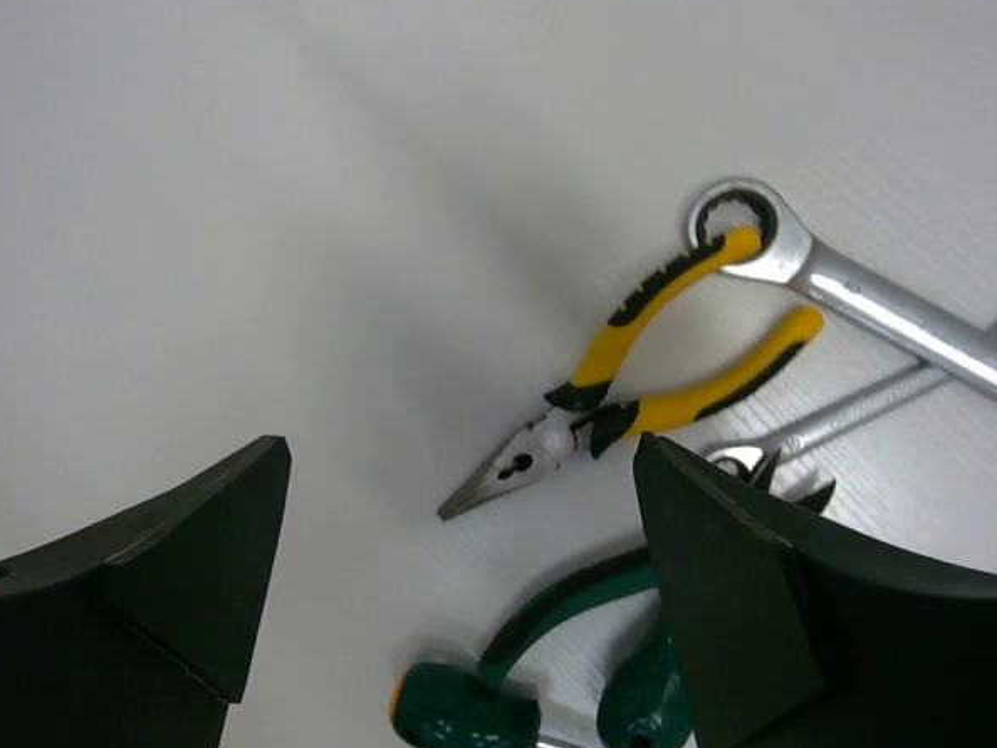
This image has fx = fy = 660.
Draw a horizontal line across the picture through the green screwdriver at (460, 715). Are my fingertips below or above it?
The fingertips appear above the green screwdriver at (460, 715) in the picture.

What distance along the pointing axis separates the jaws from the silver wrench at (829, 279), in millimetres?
Around 92 millimetres forward.

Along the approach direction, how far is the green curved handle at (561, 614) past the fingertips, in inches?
Close to 0.4 inches.

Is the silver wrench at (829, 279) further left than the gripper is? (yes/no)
no

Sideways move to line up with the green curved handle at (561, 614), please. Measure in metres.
Maybe 0.037 metres right.

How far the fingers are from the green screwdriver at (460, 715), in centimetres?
roughly 15.7 centimetres

